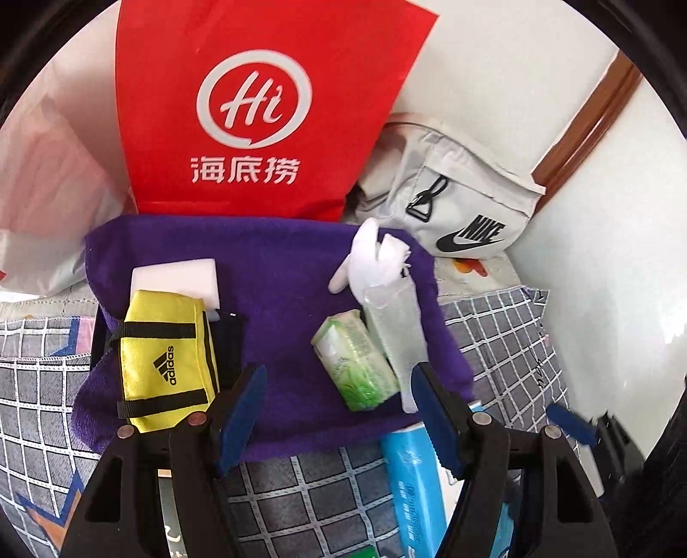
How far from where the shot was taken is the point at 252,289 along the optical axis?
0.24m

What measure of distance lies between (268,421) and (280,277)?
0.14 meters

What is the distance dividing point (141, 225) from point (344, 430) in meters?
0.26

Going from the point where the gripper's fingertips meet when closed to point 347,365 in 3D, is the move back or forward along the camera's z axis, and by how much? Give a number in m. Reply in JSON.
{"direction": "forward", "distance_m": 0.069}

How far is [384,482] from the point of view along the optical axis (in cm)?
19.5

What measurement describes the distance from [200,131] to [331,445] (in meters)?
0.26

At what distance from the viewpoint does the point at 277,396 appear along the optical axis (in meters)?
0.20

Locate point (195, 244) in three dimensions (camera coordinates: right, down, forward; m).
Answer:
(-0.140, -0.052, 0.227)

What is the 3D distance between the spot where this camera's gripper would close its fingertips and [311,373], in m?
0.10

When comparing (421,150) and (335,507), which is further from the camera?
(421,150)

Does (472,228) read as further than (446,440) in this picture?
Yes

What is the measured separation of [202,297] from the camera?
19.2cm

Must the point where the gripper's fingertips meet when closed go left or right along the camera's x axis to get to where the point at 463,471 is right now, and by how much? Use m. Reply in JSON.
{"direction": "right", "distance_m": 0.037}

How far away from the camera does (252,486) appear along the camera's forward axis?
0.527ft

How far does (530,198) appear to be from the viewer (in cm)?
33.5

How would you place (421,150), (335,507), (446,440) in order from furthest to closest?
(421,150) > (335,507) > (446,440)

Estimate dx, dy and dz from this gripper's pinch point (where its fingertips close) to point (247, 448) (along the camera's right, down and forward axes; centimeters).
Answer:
(-6.2, 6.6, 2.0)

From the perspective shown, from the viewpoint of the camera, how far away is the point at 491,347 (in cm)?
32.8

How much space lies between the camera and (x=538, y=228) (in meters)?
0.50

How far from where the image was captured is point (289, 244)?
26.8 cm

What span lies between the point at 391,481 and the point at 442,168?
1.065 feet

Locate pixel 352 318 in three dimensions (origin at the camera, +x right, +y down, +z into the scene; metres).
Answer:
(0.010, 0.015, 0.202)

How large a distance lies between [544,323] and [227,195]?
687mm

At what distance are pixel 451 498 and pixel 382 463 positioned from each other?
7.4 cm

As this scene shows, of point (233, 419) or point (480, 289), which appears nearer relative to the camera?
point (233, 419)

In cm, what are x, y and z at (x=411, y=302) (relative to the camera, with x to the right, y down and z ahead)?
(6.5, 0.3, 23.2)

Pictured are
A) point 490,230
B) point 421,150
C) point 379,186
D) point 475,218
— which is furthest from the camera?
point 490,230
